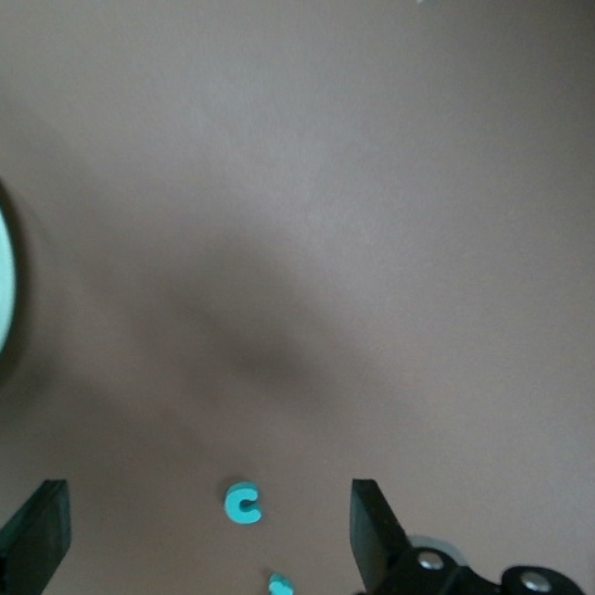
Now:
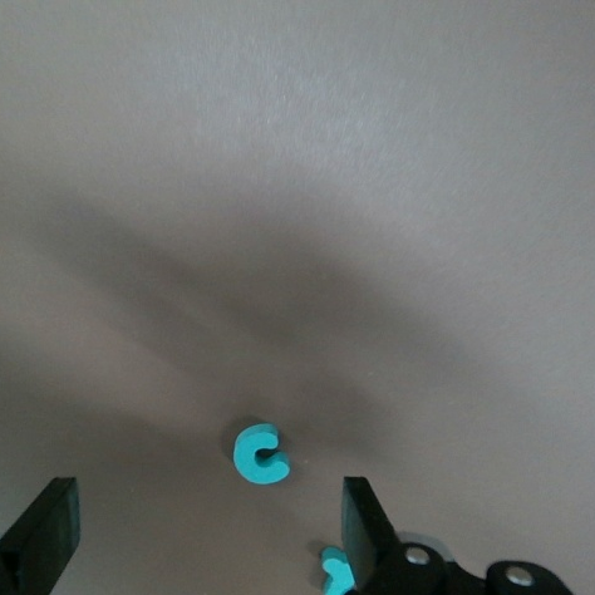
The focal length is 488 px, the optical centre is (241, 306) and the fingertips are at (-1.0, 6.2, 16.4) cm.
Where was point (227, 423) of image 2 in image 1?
[223, 477]
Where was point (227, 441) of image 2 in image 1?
[221, 491]
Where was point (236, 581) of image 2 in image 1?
[208, 591]
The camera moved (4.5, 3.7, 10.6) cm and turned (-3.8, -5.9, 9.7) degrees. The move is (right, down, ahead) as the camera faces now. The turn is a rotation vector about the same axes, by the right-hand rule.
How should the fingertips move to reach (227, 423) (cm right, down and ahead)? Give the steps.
Same point in image 1: (223, 477)
Lens distortion: small
Without the rotation = (223, 477) rotated by (3.8, 5.9, -9.7) degrees = (299, 439)
Disparity in x = 299 - 227 = 72 px
Pixels from centre = 299 - 241 = 58 px
Depth = (focal length × move right - pixels from centre × move ahead) / disparity = (488 × 4.5 - 58 × 10.6) / 72 = (2196 - 614.8) / 72 = 1581.2 / 72 = 22.0 cm
Right of the camera = (x - centre x) × depth / focal length = (227 - 241) × 22.0 / 488 = -0.6 cm
Down from the camera = (y - centre y) × depth / focal length = (423 - 306) × 22.0 / 488 = 5.3 cm
Offset = (right, down, depth) - fingertips = (-0.6, 5.3, 22.0) - (-1.0, 6.2, 16.4) = (0.4, -0.9, 5.6) cm
Between the fingers? no
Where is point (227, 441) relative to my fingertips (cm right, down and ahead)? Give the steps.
Same point in image 1: (221, 491)
Lens distortion: small
Without the rotation = (221, 491) rotated by (3.8, 5.9, -9.7) degrees = (299, 452)
Disparity in x = 299 - 227 = 72 px
Pixels from centre = 299 - 241 = 58 px
Depth = (focal length × move right - pixels from centre × move ahead) / disparity = (488 × 4.5 - 58 × 10.6) / 72 = (2196 - 614.8) / 72 = 1581.2 / 72 = 22.0 cm
Right of the camera = (x - centre x) × depth / focal length = (227 - 241) × 22.0 / 488 = -0.6 cm
Down from the camera = (y - centre y) × depth / focal length = (441 - 306) × 22.0 / 488 = 6.1 cm
Offset = (right, down, depth) - fingertips = (-0.6, 6.1, 22.0) - (-1.0, 6.2, 16.4) = (0.4, -0.1, 5.6) cm
Between the fingers? no
